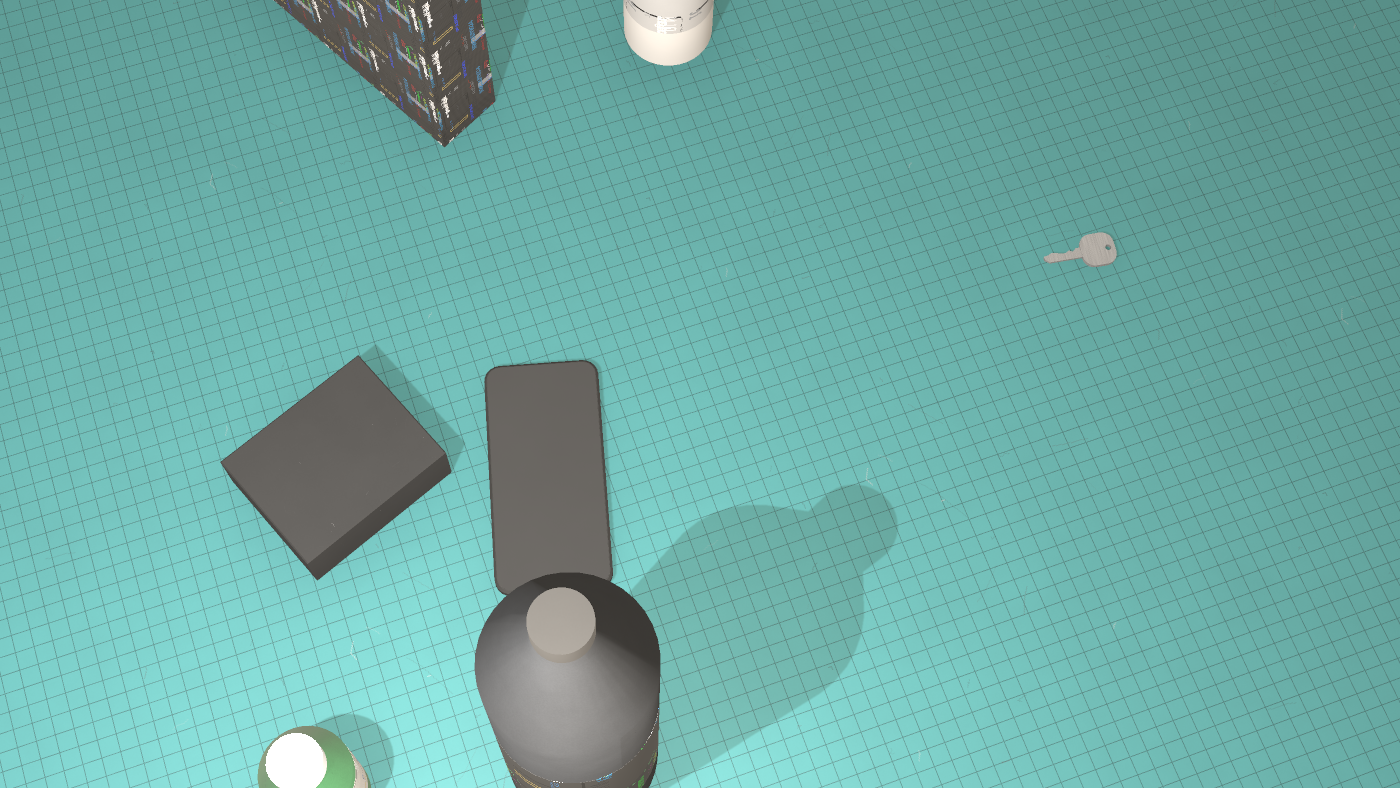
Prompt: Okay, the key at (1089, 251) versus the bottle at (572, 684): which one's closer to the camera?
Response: the bottle

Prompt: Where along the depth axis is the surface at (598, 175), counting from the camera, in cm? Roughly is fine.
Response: about 125 centimetres

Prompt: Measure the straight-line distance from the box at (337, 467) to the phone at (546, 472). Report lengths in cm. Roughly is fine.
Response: about 13 centimetres

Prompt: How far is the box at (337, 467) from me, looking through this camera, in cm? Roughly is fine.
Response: about 114 centimetres

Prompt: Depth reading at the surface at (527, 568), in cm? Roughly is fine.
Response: about 115 centimetres

